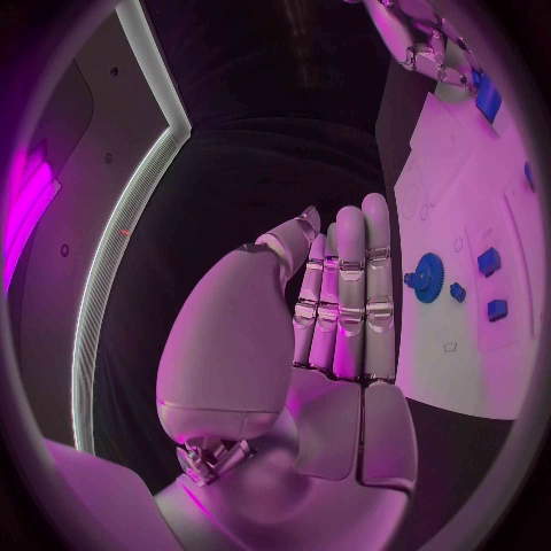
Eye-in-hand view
Which is closer: point (404,324), point (232,198)? Use a full sentence.
Between point (404,324) and point (232,198), the lens is nearest to point (404,324).
camera to point (406,332) distance pls
Answer in mm. Use a full sentence.
The distance from the camera to point (406,332) is 198 millimetres.
Could you check if point (234,115) is closer to the camera than 950 millimetres? True or false?
False.
Need the closer of point (194,114) and point (280,124) to the camera. Use a full sentence.
Between point (194,114) and point (280,124), the one more in the foreground is point (280,124).
Please estimate how far point (232,198) lies from point (406,332). Answer in mm. Use a full sentence.
A string stretched from point (232,198) to point (406,332) would measure 889 millimetres.
is the camera less than 800 millimetres away from point (255,115)
True or false?
False.
